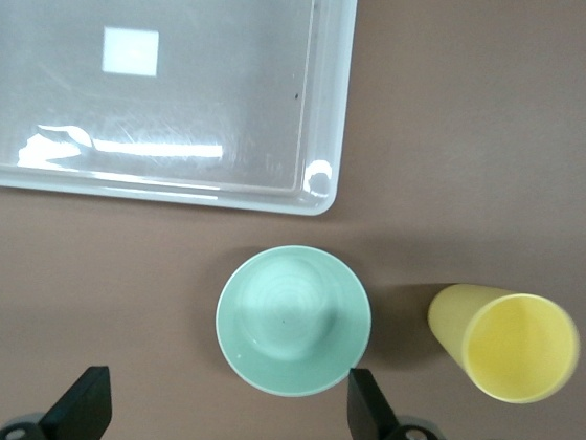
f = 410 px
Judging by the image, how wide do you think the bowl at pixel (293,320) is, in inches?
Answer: 4.7 in.
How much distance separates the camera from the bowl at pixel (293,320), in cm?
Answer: 35.8 cm.
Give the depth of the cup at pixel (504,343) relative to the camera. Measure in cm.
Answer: 32.4 cm.
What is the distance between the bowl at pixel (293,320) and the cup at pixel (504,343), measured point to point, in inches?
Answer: 6.7 in.
